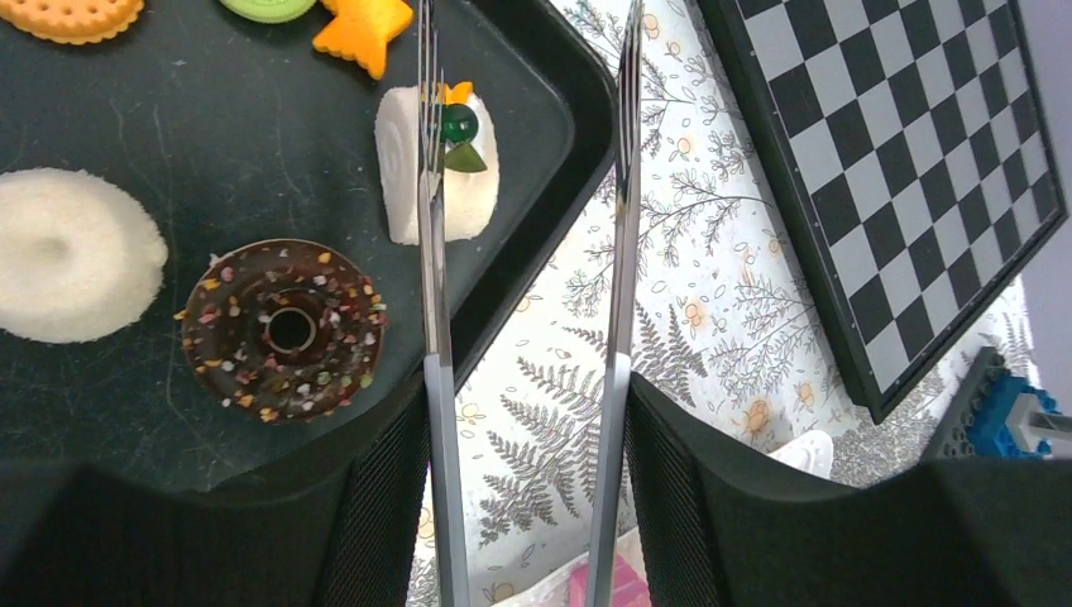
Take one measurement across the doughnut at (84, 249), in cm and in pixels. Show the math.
Real size ≈ 5.4 cm
Edge pixels: (84, 172), (84, 340)
Size in pixels = 340 - 172 = 168 px
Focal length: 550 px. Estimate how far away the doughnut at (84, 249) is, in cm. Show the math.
Distance from the camera = focal length × real size / size in pixels = 550 × 5.4 / 168 = 17.7 cm
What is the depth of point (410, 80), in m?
0.24
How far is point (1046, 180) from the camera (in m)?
0.45
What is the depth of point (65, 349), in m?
0.19
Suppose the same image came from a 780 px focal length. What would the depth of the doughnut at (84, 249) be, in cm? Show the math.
Distance from the camera = focal length × real size / size in pixels = 780 × 5.4 / 168 = 25.1 cm
